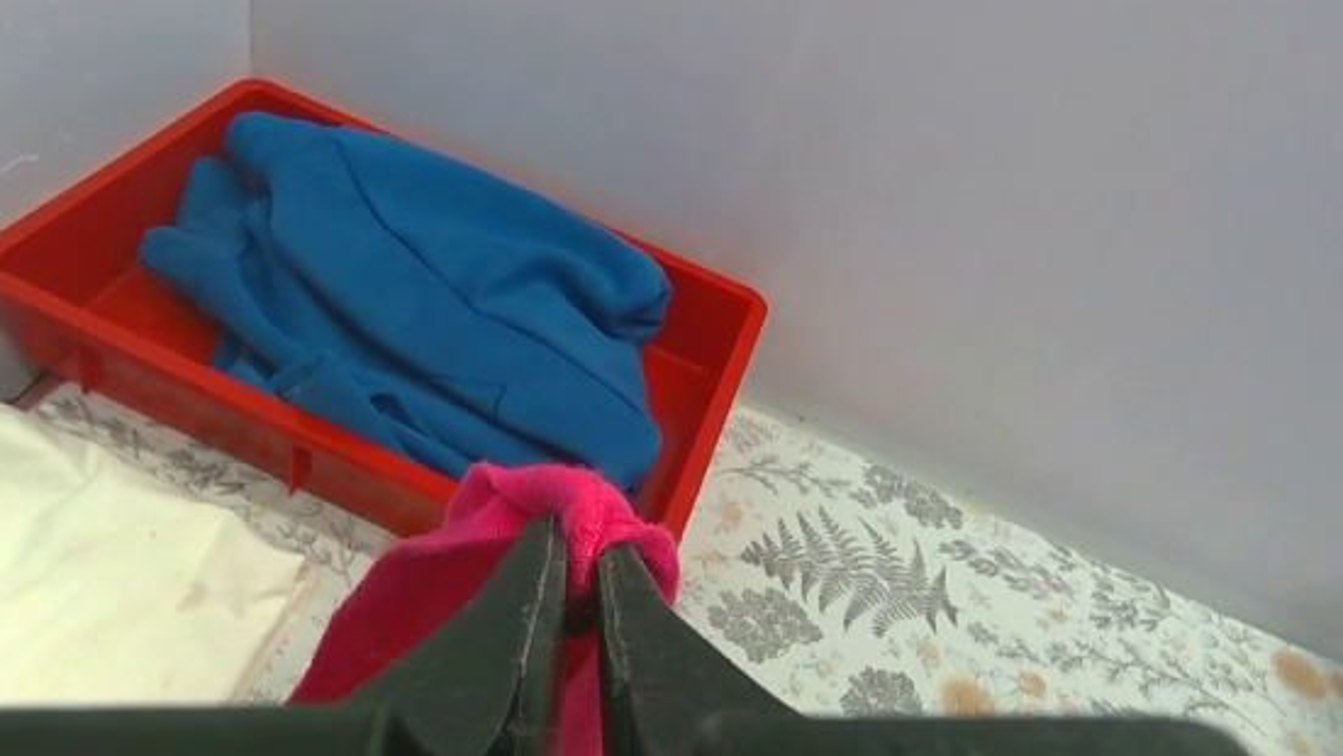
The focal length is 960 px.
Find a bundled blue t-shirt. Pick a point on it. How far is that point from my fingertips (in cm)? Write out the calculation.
Where the fingertips would meet: pixel (576, 549), depth ≈ 14.9 cm
Bundled blue t-shirt: pixel (400, 291), depth ≈ 59.9 cm
Forward = object depth - fingertip depth = 59.9 - 14.9 = 45.0 cm
Right of the fingertips ≈ -11.4 cm
Down from the fingertips ≈ -10.7 cm
Total distance = sqrt(forward^2 + right^2 + down^2) = sqrt(45.0^2 + (-11.4)^2 + (-10.7)^2) = 47.6 cm
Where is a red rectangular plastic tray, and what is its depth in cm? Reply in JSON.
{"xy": [59, 276], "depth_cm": 58.8}
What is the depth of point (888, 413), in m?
0.728
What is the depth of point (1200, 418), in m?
0.646
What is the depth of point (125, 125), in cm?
61.6
